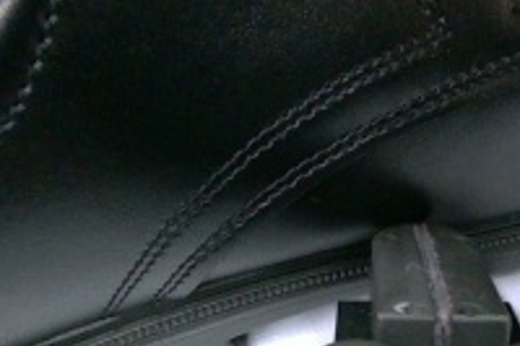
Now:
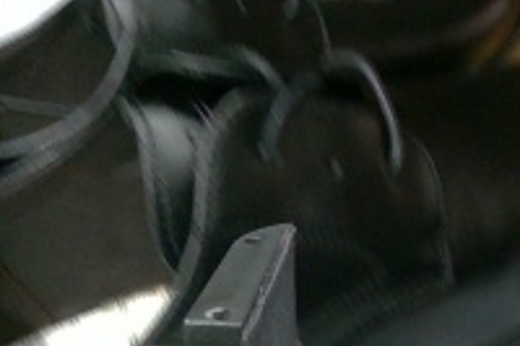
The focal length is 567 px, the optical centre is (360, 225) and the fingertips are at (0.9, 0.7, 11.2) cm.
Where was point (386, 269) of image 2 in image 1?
[450, 31]
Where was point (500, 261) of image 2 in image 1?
out of view
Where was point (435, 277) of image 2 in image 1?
out of view
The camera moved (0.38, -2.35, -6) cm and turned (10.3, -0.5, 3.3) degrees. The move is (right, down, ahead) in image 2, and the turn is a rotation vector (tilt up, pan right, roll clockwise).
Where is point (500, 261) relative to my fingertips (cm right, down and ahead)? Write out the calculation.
Same point in image 1: out of view, so can't triangulate
Estimated depth ≈ 16.7 cm
Right of the camera = (x - centre x) * depth / focal length = (500 - 360) * 16.7 / 567 = 4.1 cm
Down from the camera = (y - centre y) * depth / focal length = (261 - 225) * 16.7 / 567 = 1.1 cm
From the fingertips = (right, down, depth) - fingertips = (4.1, 1.1, 16.7) - (0.9, 0.7, 11.2) = (3.2, 0.4, 5.5) cm
Between the fingers? no
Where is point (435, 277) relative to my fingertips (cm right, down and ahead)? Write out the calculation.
Same point in image 1: out of view, so can't triangulate
Estimated depth ≈ 15.7 cm
Right of the camera = (x - centre x) * depth / focal length = (435 - 360) * 15.7 / 567 = 2.1 cm
Down from the camera = (y - centre y) * depth / focal length = (277 - 225) * 15.7 / 567 = 1.4 cm
From the fingertips = (right, down, depth) - fingertips = (2.1, 1.4, 15.7) - (0.9, 0.7, 11.2) = (1.2, 0.7, 4.5) cm
Between the fingers? no
